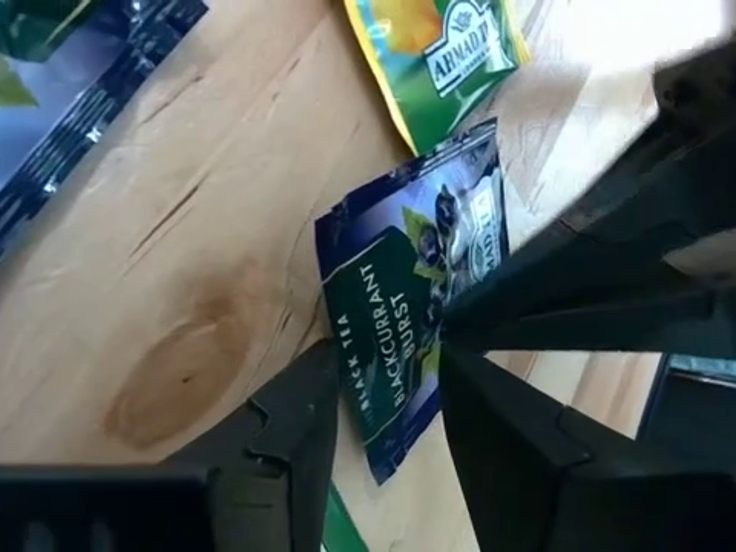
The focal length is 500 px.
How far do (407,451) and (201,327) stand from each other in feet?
0.21

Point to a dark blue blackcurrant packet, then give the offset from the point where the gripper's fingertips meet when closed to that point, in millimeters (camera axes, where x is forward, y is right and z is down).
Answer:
(413, 292), offset (2, 4, -16)

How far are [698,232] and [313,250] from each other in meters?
0.07

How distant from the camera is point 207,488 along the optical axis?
3.3cm

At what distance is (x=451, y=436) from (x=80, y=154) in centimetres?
7.8

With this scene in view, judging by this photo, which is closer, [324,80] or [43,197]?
[43,197]

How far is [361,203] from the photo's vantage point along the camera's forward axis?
9.7 centimetres

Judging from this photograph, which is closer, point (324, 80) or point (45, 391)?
point (45, 391)

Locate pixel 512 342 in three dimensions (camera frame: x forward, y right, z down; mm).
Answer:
(117, 34, 16)

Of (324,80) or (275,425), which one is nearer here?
(275,425)

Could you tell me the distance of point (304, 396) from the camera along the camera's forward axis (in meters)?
0.07

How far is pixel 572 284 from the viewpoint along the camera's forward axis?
11.0 cm

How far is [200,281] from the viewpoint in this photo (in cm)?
7.4

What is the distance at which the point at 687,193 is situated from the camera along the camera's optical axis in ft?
0.32

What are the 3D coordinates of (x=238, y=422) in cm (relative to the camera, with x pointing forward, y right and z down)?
(6.7, -1.8, 2.0)

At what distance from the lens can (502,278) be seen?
11.7 cm

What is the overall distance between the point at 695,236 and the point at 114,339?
0.10m

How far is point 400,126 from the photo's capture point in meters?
0.10
